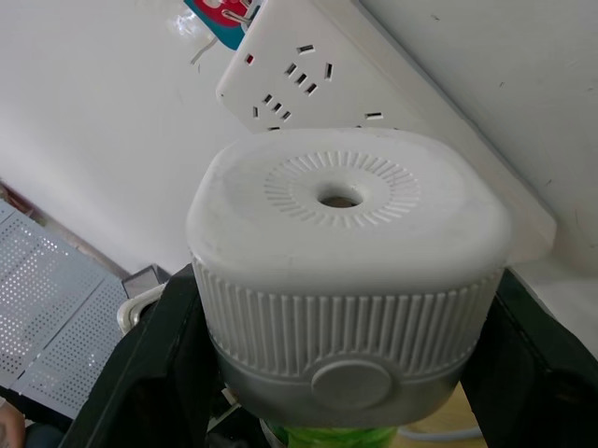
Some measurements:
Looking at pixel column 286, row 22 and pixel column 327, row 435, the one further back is pixel column 286, row 22.
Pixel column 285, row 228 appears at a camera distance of 6.0 centimeters.
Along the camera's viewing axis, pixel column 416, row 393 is 6.6 centimeters out.
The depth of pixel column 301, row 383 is 6.3 centimeters.
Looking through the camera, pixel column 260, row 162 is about 7.7 centimeters away.
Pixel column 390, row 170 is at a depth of 7.6 centimeters.
